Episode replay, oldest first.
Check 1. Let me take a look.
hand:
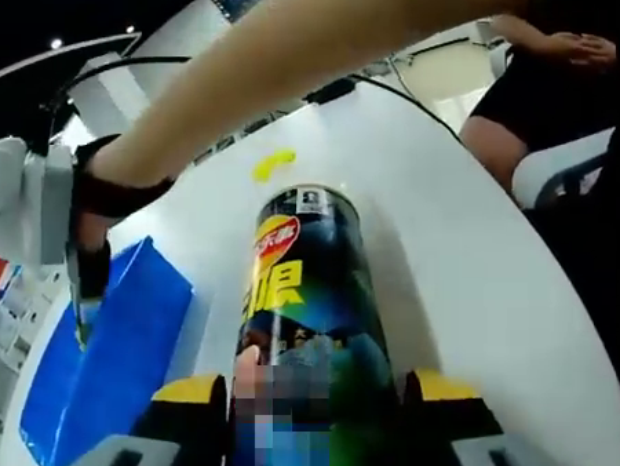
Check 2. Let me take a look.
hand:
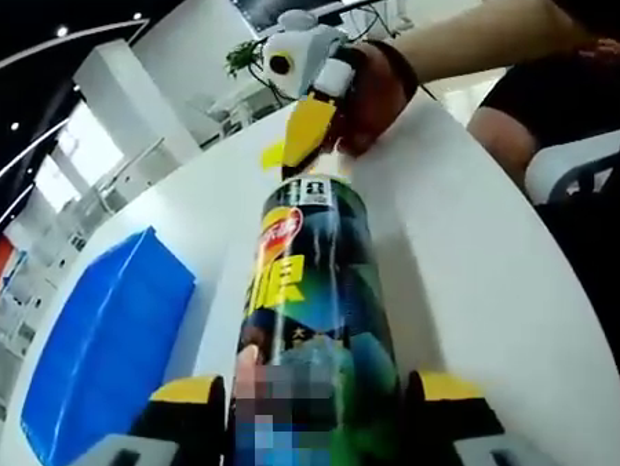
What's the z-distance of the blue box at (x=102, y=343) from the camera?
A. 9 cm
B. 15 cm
B
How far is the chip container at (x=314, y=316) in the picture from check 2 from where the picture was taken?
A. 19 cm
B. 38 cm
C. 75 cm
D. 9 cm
D
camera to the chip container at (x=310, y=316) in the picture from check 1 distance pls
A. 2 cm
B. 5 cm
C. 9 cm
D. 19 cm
C
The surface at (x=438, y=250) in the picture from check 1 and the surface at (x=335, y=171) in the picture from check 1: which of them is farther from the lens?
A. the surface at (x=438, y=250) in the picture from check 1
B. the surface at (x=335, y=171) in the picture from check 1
B
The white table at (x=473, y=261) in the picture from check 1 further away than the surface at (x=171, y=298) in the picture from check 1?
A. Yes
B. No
B
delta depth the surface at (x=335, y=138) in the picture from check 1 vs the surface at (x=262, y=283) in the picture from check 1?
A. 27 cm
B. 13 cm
A
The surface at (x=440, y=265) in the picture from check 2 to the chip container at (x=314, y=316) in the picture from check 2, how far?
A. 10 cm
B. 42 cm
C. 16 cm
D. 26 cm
A
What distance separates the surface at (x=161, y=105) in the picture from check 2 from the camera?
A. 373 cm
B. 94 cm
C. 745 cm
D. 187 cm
A
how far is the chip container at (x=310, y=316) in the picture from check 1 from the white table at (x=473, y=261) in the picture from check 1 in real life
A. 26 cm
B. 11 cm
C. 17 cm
B
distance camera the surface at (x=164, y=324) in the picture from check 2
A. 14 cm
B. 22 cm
B
